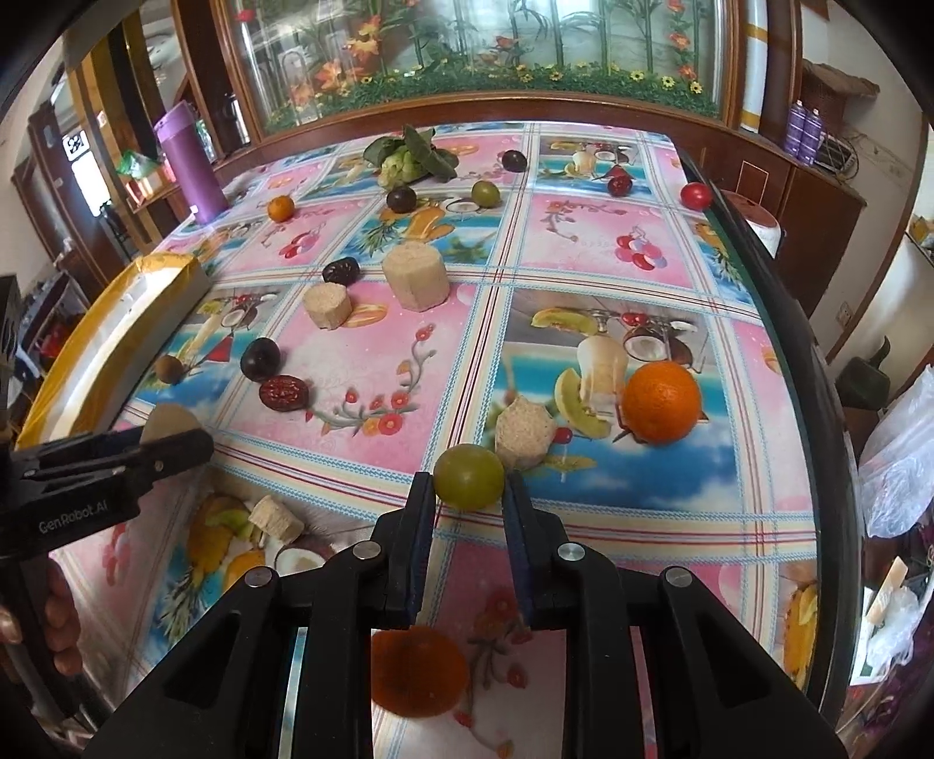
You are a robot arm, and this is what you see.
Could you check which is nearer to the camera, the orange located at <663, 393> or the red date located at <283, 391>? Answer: orange
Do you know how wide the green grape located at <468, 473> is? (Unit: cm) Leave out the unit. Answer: 2.3
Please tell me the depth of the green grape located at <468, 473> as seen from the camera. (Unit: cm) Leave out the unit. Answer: 11.1
